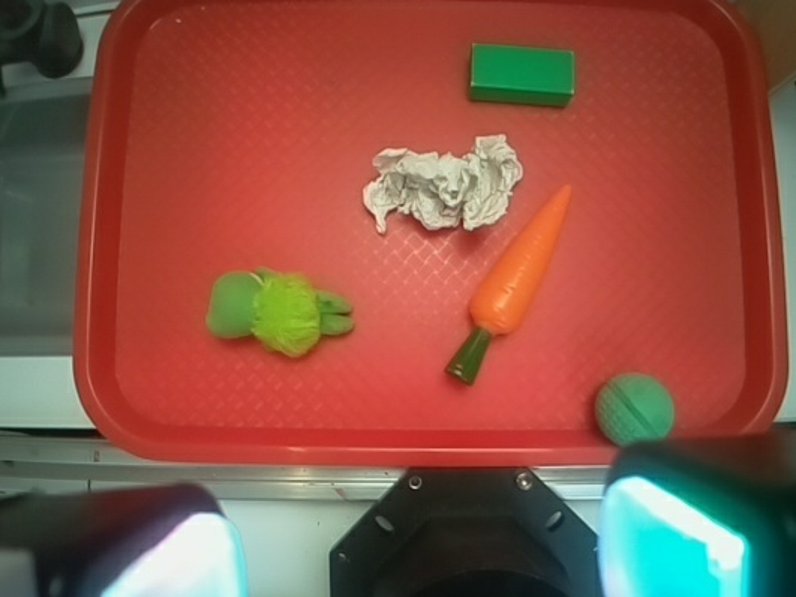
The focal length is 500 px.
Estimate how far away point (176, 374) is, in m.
0.282
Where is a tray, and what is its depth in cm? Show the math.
Pixel: (249, 96)
Opposite edges: (83, 219), (777, 219)
Apparent span = 777 − 83 = 694 px
Physical span ≈ 40.7 cm
Depth = focal length × physical span / apparent span = 500 × 40.7 / 694 = 29.3 cm
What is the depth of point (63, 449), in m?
0.280
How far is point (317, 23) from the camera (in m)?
0.295
